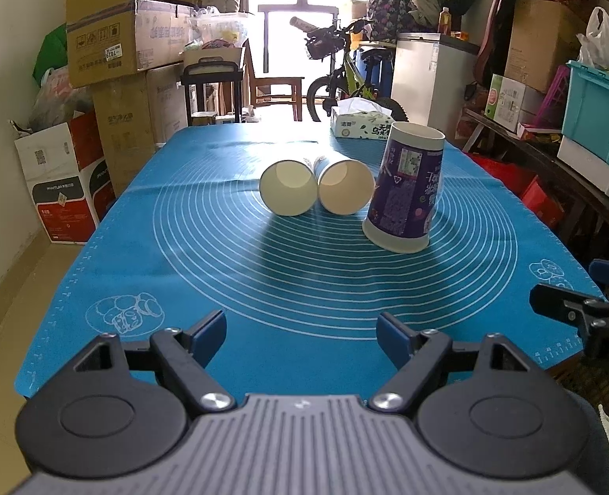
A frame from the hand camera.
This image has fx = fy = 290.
Q: farther from camera: pixel (479, 70) than pixel (400, 146)? (yes/no)
A: yes
Q: I'd like to know the distance between pixel (171, 170) and pixel (400, 146). Use inches. Roughly is fine. Reply in plain English.
A: Close to 15 in.
Q: between pixel (334, 5) and pixel (171, 170) which is further from camera
Reply in plain English.
A: Probably pixel (334, 5).
Q: distance camera pixel (293, 181)
Use inches. Roughly is fine. Reply in plain English.
A: It's about 13 in away.
